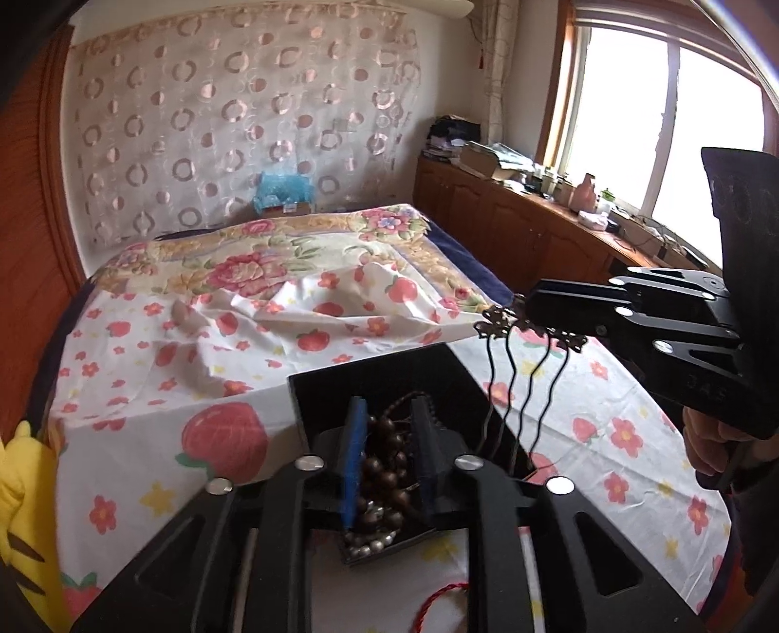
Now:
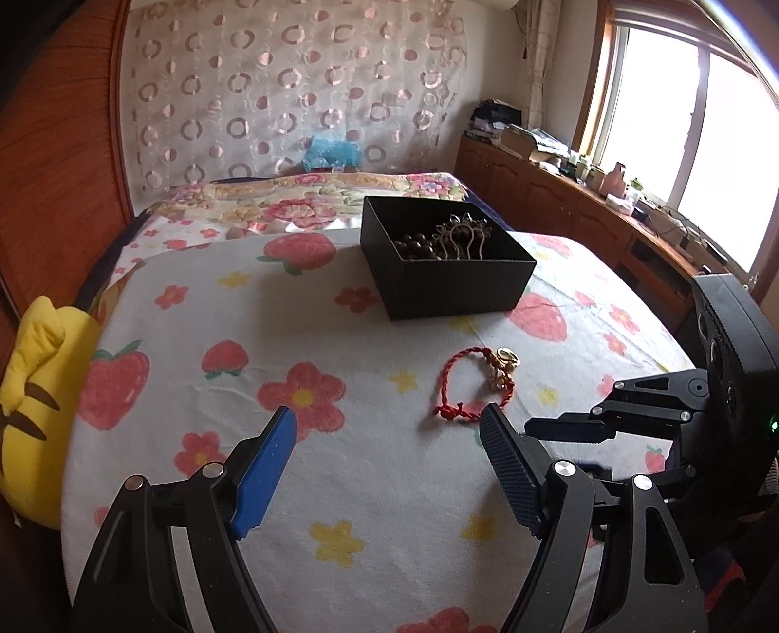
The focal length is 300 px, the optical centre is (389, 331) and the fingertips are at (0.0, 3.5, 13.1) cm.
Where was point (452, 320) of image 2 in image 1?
[422, 548]
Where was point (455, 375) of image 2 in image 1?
[430, 621]
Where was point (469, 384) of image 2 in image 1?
[445, 626]
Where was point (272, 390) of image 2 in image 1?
out of view
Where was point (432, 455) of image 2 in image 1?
out of view
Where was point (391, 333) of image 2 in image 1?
[351, 587]
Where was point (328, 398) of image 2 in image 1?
out of view
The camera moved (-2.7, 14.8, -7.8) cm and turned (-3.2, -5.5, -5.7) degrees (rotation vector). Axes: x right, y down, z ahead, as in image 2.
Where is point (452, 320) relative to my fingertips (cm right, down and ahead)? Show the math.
Same point in image 1: (422, 548)
Lens distortion: too large to triangulate
Depth ≈ 24.7 cm
Right of the camera = (x - centre x) × depth / focal length = (452 - 389) × 24.7 / 300 = 5.2 cm
Down from the camera = (y - centre y) × depth / focal length = (320 - 331) × 24.7 / 300 = -0.9 cm
From the fingertips = (right, down, depth) - fingertips = (5.2, -0.9, 24.7) - (0.0, 3.5, 13.1) = (5.2, -4.4, 11.6) cm
Would closing now pinch that exact spot? no
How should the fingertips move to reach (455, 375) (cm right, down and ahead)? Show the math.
Same point in image 1: (430, 621)
Lens distortion: too large to triangulate
Depth ≈ 20.6 cm
Right of the camera ≈ 4.7 cm
Down from the camera ≈ 3.1 cm
From the fingertips = (right, down, depth) - fingertips = (4.7, 3.1, 20.6) - (0.0, 3.5, 13.1) = (4.7, -0.4, 7.5) cm
Would closing now pinch that exact spot? no
